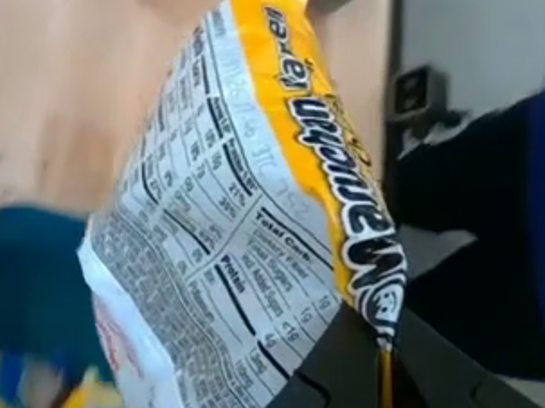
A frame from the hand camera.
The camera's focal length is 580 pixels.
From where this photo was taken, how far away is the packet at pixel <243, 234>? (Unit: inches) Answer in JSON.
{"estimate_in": 4.8}
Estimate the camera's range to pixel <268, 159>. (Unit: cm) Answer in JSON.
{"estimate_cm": 12.0}
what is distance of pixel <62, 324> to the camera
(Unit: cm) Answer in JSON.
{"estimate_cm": 34.3}
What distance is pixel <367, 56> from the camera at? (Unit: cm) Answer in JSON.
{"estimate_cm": 51.8}
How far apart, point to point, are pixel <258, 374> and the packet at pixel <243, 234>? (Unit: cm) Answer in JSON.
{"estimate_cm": 2.9}
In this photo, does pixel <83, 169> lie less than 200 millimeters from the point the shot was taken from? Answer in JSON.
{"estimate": false}
